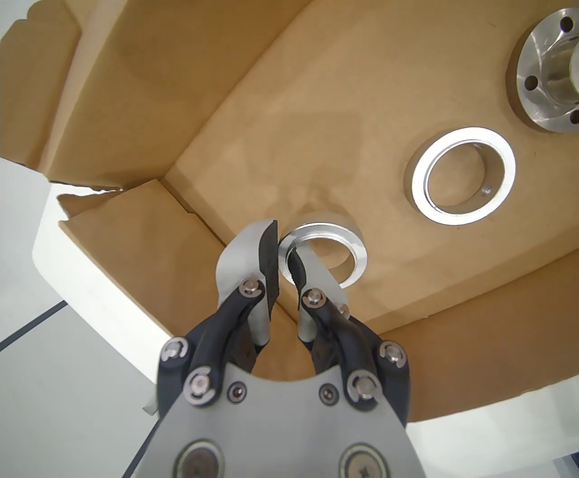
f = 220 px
Which one is deeper in the image, the point at (136, 282) or the point at (173, 37)?
Answer:
the point at (136, 282)
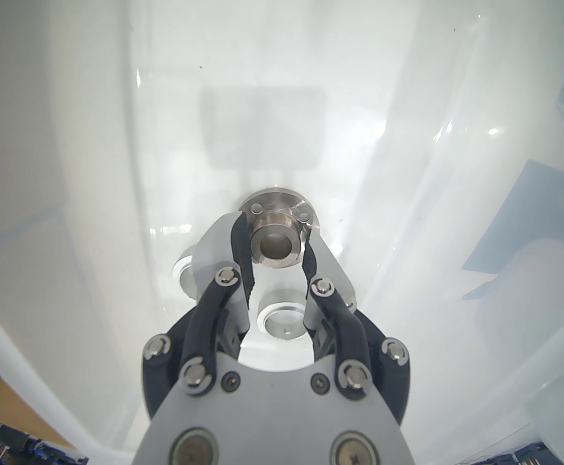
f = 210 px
Which one is deeper in the image, the point at (364, 259) or the white translucent tray seen at (397, 132)?
Answer:
the point at (364, 259)
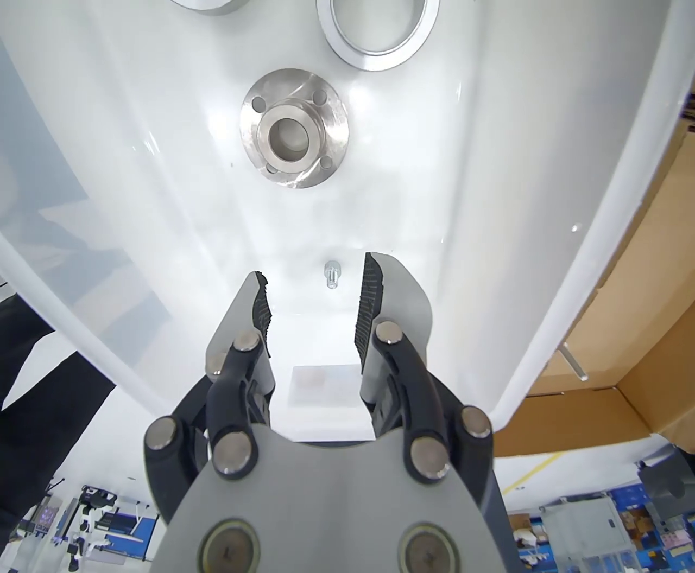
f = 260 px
Which one is deeper in the image, the point at (580, 384) or the steel flange seen at (295, 129)?
Answer:
the point at (580, 384)
